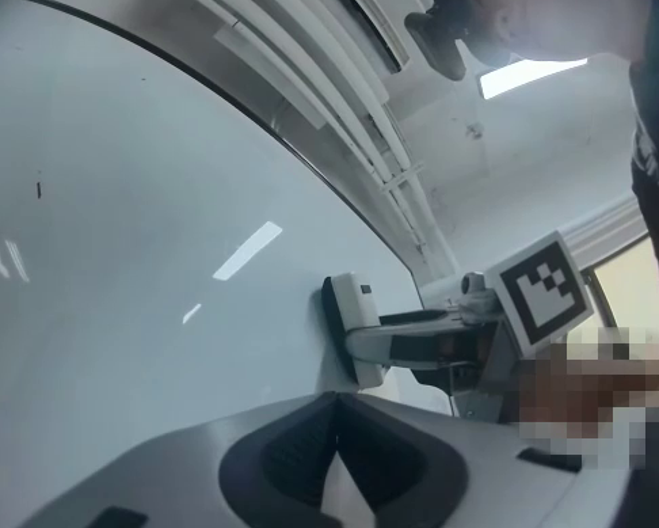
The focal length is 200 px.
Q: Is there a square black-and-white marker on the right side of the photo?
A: Yes, a square black-and-white marker is on the right.
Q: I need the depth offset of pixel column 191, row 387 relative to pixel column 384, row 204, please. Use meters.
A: Roughly -2.346 m
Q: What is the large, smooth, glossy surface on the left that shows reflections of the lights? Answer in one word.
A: Whiteboard
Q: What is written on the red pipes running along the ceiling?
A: The pipes are white, not red.
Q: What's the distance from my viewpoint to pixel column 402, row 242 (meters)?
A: Roughly 2.600 m
